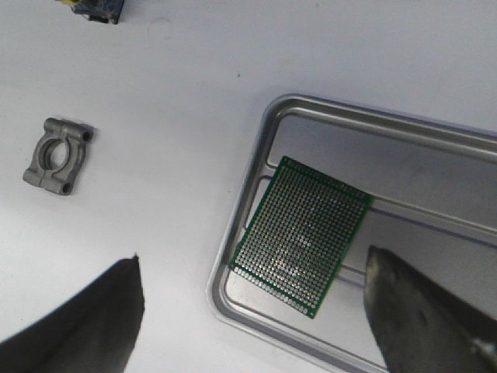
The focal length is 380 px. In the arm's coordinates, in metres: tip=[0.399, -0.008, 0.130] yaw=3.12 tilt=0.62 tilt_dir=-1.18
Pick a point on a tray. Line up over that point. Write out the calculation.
Tray: pixel (326, 113)
Spot straight below the gripper: (304, 268)
Offset right in the picture ≈ 0.020 m
Offset up in the picture ≈ 0.089 m
Picture right, in the arm's axes = (cos(yaw), sin(yaw)) = (cos(3.12), sin(3.12)) = (-1.000, 0.022)
Picture up, in the arm's axes = (-sin(yaw), cos(yaw)) = (-0.022, -1.000)
Move = offset right × picture right + offset up × picture up = 0.020 × (-1.000, 0.022) + 0.089 × (-0.022, -1.000) = (-0.022, -0.089) m
Target = tip + move = (0.399, -0.008) + (-0.022, -0.089) = (0.377, -0.097) m
Length of the move = √((-0.022)² + (-0.089)²) = 0.092 m
Lined up already (within 0.02 m)? 0.092 ≥ 0.02, so no
